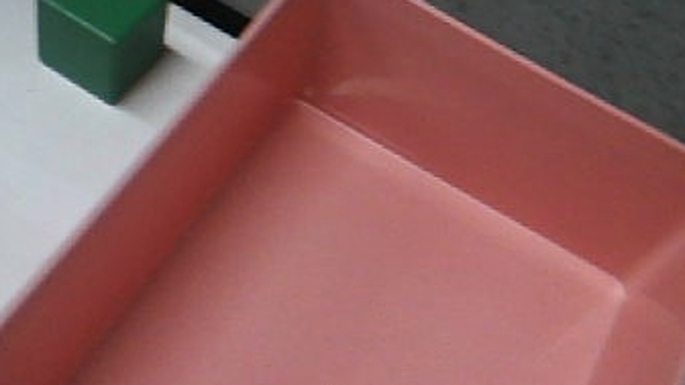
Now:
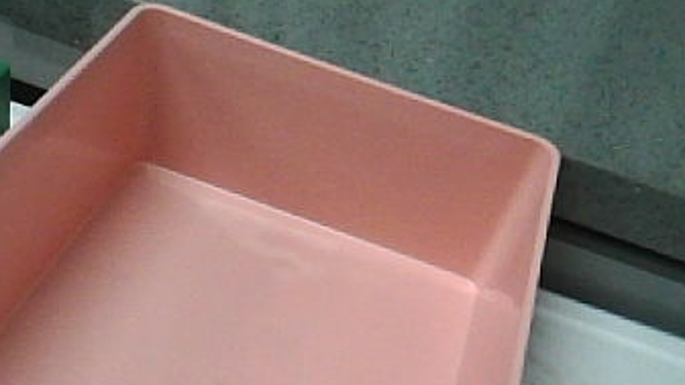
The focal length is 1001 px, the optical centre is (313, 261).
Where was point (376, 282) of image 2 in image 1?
[518, 278]
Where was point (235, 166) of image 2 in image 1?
[391, 125]
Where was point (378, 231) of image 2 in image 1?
[532, 218]
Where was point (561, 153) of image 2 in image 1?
out of view
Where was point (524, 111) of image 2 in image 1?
out of view
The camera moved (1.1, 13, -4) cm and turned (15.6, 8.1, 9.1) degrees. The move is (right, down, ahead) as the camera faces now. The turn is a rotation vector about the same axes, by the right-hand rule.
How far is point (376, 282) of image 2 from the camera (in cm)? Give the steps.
In image 1: (518, 278)
Lens distortion: small
Corrected for the turn = (518, 278) rotated by (-15.6, -8.1, -9.1) degrees = (401, 532)
Shift in y = 532 - 282 = 250 px
Pixels from centre = 532 - 261 = 271 px
Depth = (focal length * move down - pixels from centre * move ahead) / shift = (1001 * 13 - 271 * (-4)) / 250 = (13013 - (-1084)) / 250 = 14097 / 250 = 56.4 cm
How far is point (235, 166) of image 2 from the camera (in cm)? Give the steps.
In image 1: (391, 125)
Lens distortion: small
Corrected for the turn = (391, 125) rotated by (-15.6, -8.1, -9.1) degrees = (248, 399)
Shift in y = 399 - 166 = 233 px
Pixels from centre = 399 - 261 = 138 px
Depth = (focal length * move down - pixels from centre * move ahead) / shift = (1001 * 13 - 138 * (-4)) / 233 = (13013 - (-552)) / 233 = 13565 / 233 = 58.2 cm
